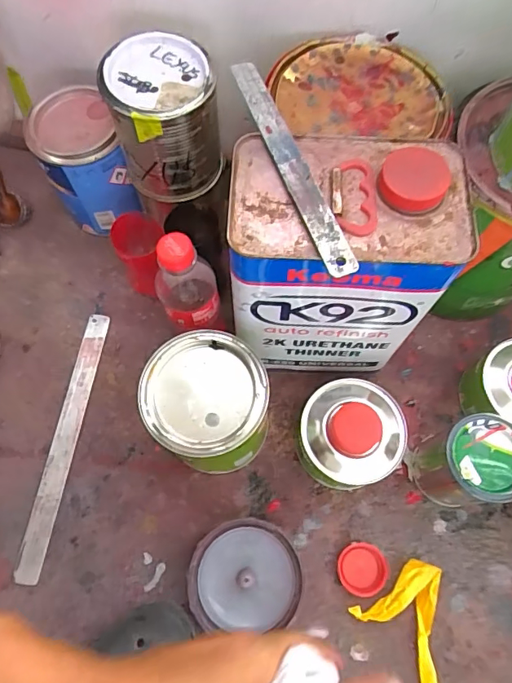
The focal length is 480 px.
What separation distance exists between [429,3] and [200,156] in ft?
0.795

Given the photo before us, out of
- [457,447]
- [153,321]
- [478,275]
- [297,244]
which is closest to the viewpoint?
[297,244]

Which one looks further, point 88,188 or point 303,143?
point 88,188

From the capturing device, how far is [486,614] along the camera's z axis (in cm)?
46.5

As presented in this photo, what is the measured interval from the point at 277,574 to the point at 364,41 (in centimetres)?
50.9

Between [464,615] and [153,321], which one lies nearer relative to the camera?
[464,615]

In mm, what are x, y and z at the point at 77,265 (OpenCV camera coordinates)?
(-219, -94, 588)

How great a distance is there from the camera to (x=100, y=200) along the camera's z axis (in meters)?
0.542

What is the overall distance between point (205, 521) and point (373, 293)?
11.47 inches

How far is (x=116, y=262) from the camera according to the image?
1.929 ft

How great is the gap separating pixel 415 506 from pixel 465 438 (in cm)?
11.0

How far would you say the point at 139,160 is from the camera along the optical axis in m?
0.452

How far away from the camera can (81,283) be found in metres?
0.581

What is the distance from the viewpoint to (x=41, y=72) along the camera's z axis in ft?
1.890

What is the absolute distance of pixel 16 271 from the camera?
58.9cm

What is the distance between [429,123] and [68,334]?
442mm

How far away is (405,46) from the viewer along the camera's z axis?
1.492ft

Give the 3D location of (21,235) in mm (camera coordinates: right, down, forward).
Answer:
(-305, -137, 623)

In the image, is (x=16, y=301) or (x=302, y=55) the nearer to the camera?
(x=302, y=55)

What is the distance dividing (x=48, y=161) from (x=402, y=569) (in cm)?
54.1

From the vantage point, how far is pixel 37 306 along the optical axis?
0.580 metres

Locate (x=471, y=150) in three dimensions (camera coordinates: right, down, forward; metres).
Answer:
(0.197, -0.175, 0.438)

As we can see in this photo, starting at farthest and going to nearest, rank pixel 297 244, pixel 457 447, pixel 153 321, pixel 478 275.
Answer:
1. pixel 153 321
2. pixel 478 275
3. pixel 457 447
4. pixel 297 244
